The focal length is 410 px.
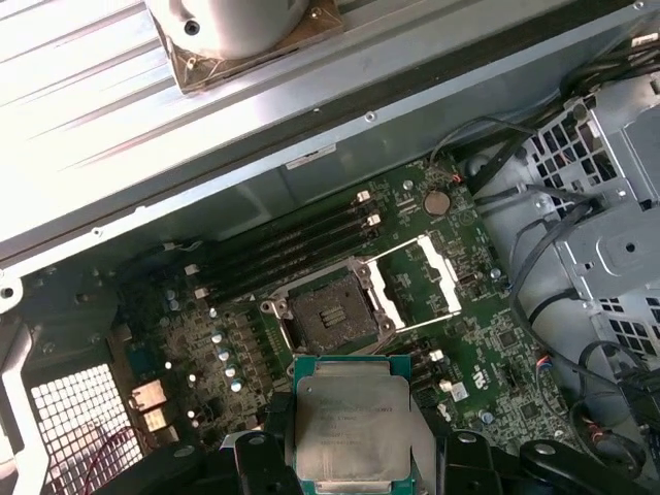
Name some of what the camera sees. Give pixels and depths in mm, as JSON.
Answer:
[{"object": "cover", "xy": [418, 279], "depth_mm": 332}, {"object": "board", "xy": [197, 341], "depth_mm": 332}]

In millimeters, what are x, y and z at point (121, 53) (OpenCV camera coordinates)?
(-191, -184, 375)

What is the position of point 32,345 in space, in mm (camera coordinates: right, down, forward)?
(-151, 48, 207)

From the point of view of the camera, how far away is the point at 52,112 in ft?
1.219

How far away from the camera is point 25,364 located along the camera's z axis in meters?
0.205

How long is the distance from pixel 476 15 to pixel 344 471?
0.388 metres

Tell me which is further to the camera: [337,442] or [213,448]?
[213,448]

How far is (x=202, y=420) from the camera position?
0.323 metres

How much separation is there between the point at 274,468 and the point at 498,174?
327 millimetres

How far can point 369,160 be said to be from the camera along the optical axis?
0.959 ft

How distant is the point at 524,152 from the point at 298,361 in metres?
0.290

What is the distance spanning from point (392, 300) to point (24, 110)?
37.3 centimetres

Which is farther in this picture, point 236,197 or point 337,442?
point 236,197

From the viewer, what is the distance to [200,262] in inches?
13.16

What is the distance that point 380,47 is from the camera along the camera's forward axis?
0.369m

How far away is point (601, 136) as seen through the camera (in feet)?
0.852

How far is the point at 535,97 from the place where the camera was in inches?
12.27

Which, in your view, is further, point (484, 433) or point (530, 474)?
point (484, 433)
